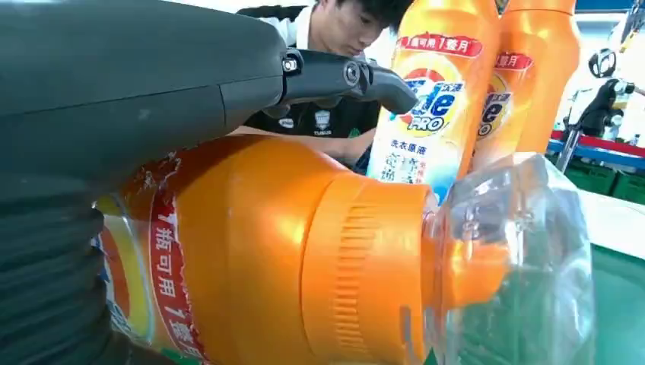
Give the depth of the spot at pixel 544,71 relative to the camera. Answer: About 0.256 m.
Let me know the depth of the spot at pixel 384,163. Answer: About 0.280 m.
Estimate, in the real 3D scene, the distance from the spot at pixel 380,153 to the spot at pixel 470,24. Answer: About 0.118 m.
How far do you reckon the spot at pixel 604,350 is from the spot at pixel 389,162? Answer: About 0.192 m.
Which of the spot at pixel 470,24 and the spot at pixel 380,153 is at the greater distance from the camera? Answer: The spot at pixel 380,153.
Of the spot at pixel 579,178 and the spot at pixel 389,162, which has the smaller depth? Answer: The spot at pixel 389,162.
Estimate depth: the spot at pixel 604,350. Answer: About 0.209 m.
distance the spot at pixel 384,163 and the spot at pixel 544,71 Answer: About 0.145 m.
